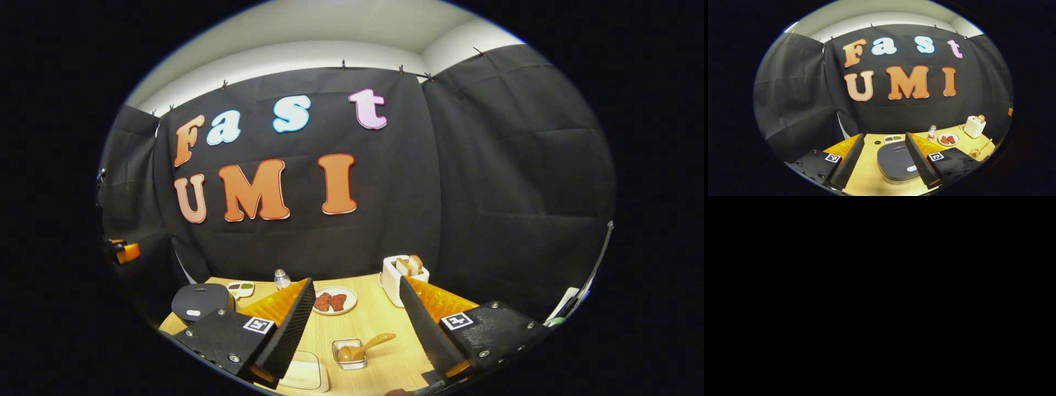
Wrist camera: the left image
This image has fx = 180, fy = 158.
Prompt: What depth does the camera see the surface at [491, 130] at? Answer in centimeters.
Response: 51.2 centimeters

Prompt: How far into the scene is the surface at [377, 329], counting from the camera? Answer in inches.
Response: 15.8 inches

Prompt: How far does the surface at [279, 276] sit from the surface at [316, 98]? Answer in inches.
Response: 35.4 inches

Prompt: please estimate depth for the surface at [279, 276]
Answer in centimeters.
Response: 53.2 centimeters

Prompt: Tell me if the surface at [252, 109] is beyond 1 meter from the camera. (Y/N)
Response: N

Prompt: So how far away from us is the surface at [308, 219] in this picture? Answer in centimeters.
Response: 76.9 centimeters

